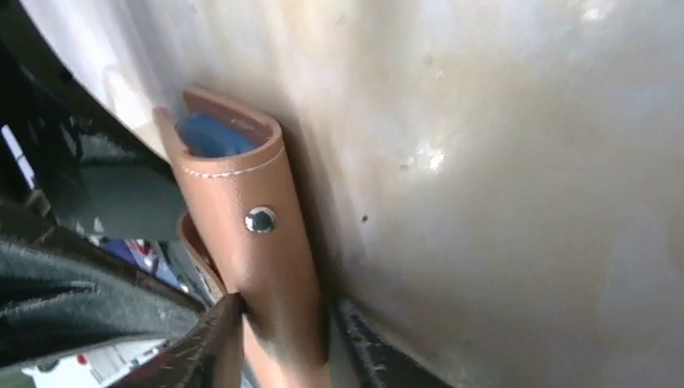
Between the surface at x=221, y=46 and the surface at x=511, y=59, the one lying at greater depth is the surface at x=221, y=46.
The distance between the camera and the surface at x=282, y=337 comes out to 5.4 inches.
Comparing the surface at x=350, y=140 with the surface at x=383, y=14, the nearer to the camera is the surface at x=383, y=14.
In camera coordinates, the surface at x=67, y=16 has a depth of 12.4 inches.
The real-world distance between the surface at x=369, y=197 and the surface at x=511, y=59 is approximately 1.9 inches.
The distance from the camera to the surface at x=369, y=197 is 4.2 inches.
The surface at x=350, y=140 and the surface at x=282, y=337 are 2.4 inches apart.
